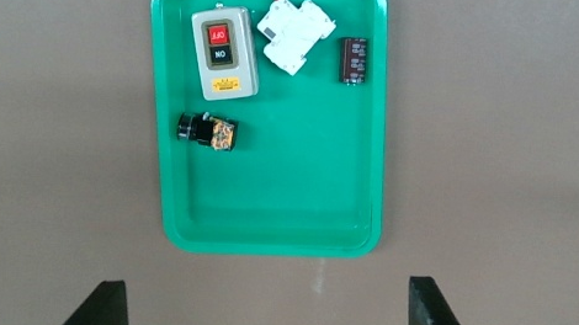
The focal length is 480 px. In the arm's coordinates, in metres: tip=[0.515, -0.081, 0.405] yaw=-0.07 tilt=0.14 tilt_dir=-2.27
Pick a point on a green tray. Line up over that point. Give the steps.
Green tray: at (295, 191)
Where the gripper would land: (320, 90)
Offset right in the image ≈ -0.032 m
Offset up in the image ≈ -0.126 m
Image right, in the arm's axes = (cos(yaw), sin(yaw)) = (cos(-0.07), sin(-0.07)) = (0.998, -0.070)
Image up, in the arm's axes = (-sin(yaw), cos(yaw)) = (0.070, 0.998)
Move = offset right * image right + offset up * image up = -0.032 * (0.998, -0.070) + (-0.126) * (0.070, 0.998) = (-0.041, -0.124) m
Target = tip + move = (0.515, -0.081) + (-0.041, -0.124) = (0.474, -0.205) m
Length of the move = sqrt((-0.041)^2 + (-0.124)^2) = 0.131 m
Lined up already (within 0.02 m)? 0.131 >= 0.02, so no
